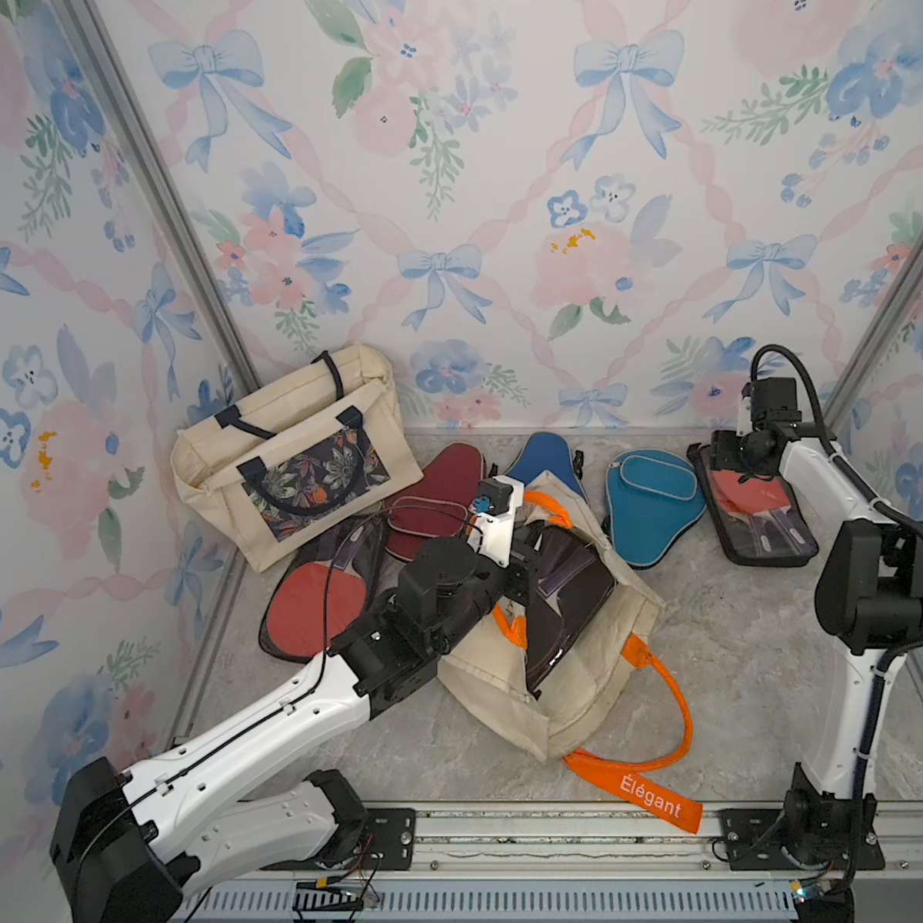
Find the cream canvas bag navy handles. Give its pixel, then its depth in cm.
(275, 465), 95.7 cm
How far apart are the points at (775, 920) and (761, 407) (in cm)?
66.7
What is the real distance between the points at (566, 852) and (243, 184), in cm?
106.1
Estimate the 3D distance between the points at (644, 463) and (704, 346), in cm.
25.1
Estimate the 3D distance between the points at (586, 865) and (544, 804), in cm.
8.8
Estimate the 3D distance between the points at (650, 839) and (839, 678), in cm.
35.1
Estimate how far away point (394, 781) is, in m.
0.809
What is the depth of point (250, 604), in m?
0.980
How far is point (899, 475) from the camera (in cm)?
103.2
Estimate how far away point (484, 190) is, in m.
0.890
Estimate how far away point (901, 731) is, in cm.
85.1
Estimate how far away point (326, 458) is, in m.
1.024
